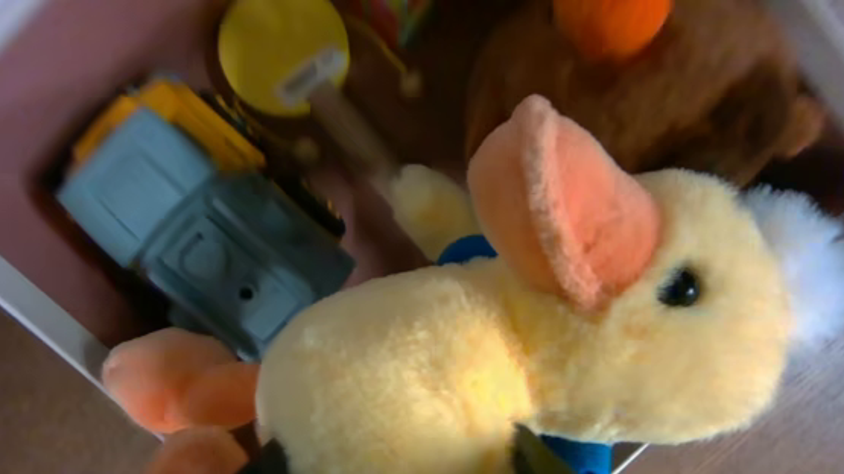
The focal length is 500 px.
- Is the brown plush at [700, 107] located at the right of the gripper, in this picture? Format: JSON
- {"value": true}
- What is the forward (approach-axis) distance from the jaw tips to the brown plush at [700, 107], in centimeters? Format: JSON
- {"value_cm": 4}
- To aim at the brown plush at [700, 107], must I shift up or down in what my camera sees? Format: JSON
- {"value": "up"}
